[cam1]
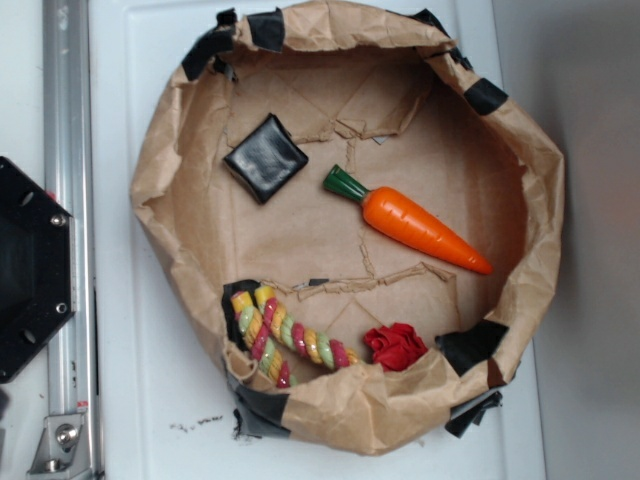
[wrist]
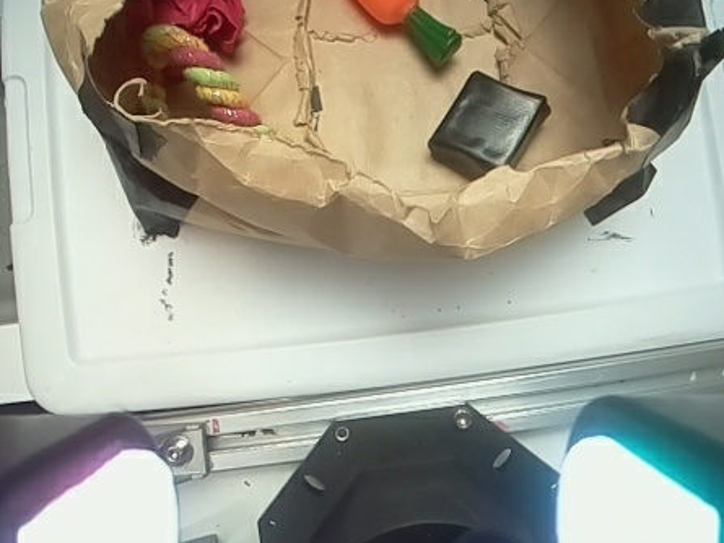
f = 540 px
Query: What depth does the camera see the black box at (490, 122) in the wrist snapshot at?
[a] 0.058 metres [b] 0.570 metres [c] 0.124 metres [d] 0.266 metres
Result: d
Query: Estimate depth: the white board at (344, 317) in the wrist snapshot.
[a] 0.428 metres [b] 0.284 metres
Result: b
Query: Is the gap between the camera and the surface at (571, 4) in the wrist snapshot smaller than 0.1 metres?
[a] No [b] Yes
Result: a
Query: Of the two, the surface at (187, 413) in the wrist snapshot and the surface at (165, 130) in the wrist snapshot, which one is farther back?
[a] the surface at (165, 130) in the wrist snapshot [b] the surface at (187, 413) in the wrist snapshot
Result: b
